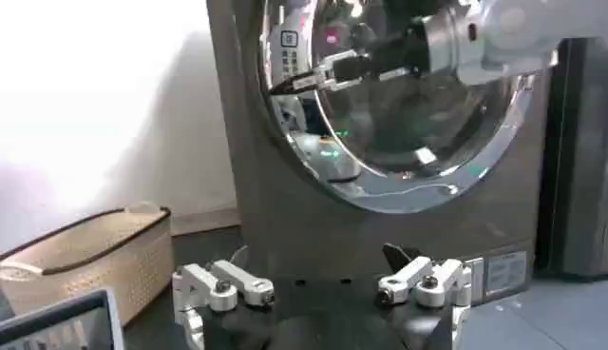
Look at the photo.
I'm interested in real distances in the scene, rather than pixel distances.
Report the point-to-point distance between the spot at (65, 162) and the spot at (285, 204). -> 1166 mm.
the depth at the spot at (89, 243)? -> 923 mm.
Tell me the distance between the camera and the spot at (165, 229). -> 920 mm.
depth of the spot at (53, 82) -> 1206 mm.
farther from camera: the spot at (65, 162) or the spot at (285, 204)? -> The spot at (65, 162).
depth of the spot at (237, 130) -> 570 mm.
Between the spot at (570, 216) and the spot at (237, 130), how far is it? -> 796 mm.
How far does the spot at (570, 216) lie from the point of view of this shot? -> 744 mm.
